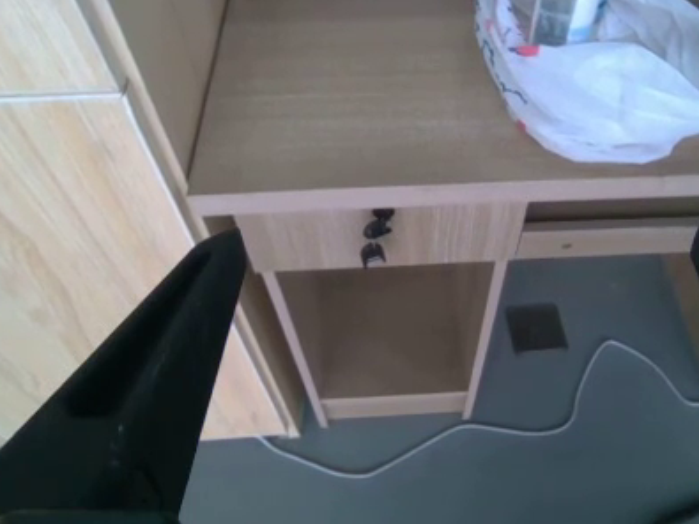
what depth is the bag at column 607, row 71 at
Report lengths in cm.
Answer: 45.8 cm.
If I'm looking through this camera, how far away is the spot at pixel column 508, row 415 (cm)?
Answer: 104.8 cm.
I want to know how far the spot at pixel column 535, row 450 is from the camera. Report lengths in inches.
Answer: 39.8 in.
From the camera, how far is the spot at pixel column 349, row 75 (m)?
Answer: 0.597 m.
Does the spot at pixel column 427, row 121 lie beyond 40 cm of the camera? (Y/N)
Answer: Y.
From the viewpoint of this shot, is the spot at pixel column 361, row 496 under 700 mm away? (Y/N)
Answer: N.
